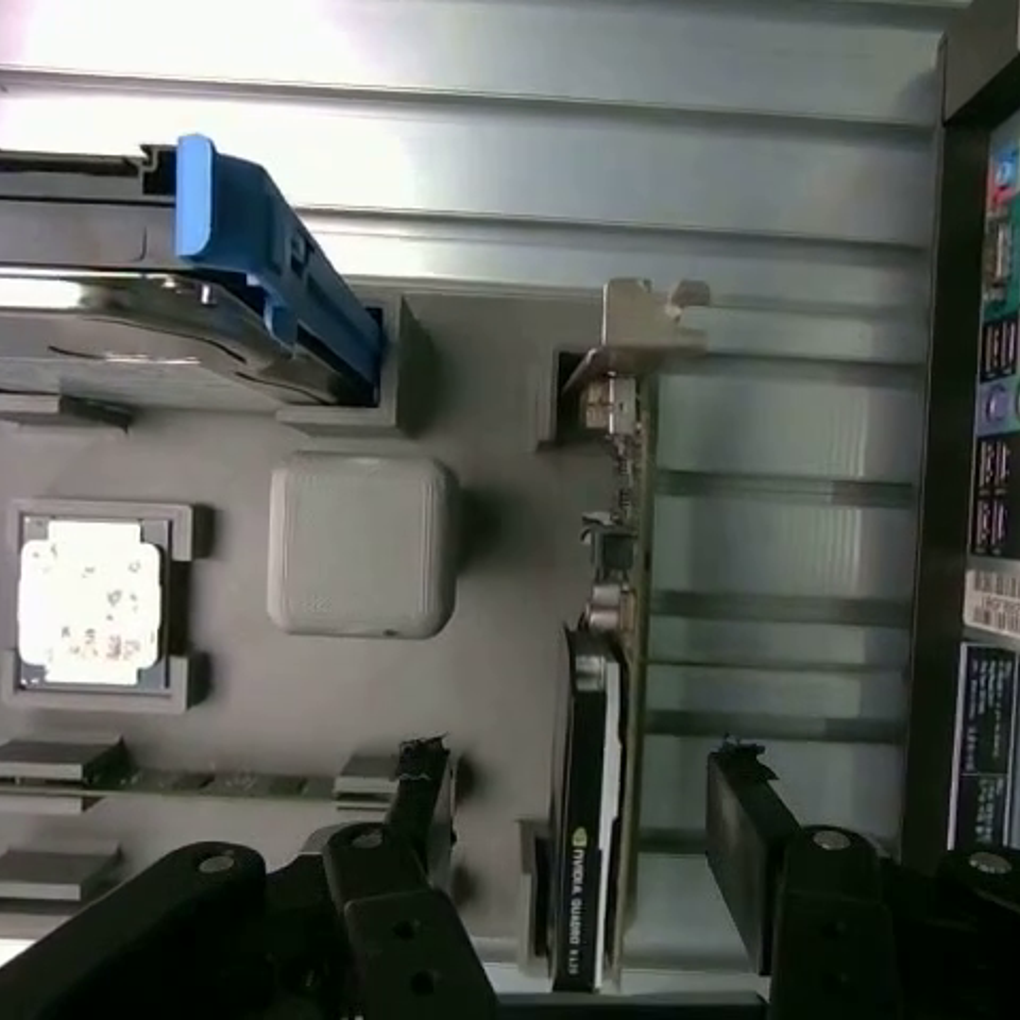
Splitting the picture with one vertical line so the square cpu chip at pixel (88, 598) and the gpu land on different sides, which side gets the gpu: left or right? right
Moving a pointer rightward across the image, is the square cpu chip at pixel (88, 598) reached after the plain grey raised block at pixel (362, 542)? no
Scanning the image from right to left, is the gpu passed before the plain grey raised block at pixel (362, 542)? yes
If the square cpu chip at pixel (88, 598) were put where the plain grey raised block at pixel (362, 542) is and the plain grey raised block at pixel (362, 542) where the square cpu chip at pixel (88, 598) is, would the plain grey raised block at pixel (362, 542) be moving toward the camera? no
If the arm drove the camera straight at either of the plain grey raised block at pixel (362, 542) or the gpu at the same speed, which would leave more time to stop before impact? the gpu
